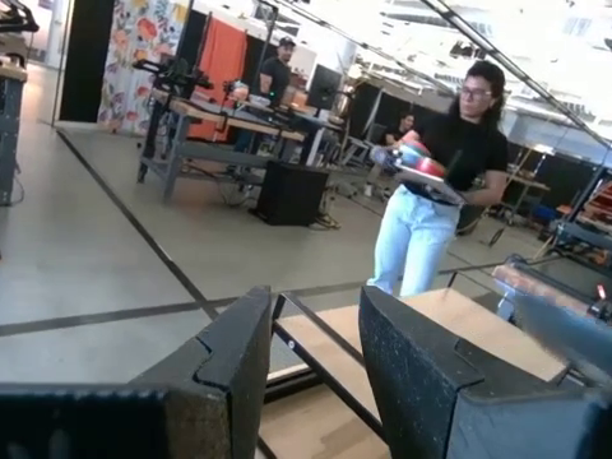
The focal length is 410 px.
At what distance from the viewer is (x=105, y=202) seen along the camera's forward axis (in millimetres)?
3195

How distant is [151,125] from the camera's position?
3.90 metres

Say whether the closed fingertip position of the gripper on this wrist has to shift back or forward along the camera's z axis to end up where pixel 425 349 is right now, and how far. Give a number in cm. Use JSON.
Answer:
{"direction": "back", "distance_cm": 3.9}

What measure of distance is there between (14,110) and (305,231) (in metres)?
2.63

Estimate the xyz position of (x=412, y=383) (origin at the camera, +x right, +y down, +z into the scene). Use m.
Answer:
(0.019, 0.027, 0.075)

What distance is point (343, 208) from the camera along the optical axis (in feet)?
18.12

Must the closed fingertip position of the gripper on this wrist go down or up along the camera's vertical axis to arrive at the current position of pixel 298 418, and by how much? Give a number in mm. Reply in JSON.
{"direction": "down", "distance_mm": 218}

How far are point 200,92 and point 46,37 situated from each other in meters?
2.41

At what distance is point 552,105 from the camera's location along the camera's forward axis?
5.27 m

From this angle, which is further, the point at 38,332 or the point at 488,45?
the point at 488,45

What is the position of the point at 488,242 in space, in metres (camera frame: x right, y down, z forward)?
(2.421, 0.178, 5.607)

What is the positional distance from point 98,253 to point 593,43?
226.16 inches

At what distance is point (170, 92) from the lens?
11.724 feet

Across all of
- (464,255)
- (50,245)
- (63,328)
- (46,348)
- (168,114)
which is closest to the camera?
(46,348)

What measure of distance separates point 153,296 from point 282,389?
1881 mm

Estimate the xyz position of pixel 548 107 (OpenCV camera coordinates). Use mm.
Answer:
(3063, -1540, 5367)

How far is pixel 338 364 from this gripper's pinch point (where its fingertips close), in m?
0.30

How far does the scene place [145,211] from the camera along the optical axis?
3.31 metres

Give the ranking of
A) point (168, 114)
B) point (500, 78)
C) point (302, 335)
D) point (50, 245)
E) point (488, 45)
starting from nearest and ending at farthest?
point (302, 335) < point (500, 78) < point (50, 245) < point (168, 114) < point (488, 45)

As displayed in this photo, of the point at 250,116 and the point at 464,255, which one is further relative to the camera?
the point at 464,255

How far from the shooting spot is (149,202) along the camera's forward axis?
3513 millimetres

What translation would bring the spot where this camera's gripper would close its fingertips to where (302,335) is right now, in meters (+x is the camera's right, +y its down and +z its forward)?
(-0.008, 0.087, 0.307)

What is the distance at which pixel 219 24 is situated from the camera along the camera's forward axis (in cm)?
440.5

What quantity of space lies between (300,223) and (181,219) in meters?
1.35

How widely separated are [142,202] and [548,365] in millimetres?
3397

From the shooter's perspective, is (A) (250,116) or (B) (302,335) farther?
(A) (250,116)

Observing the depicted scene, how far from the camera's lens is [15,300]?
1.81 m
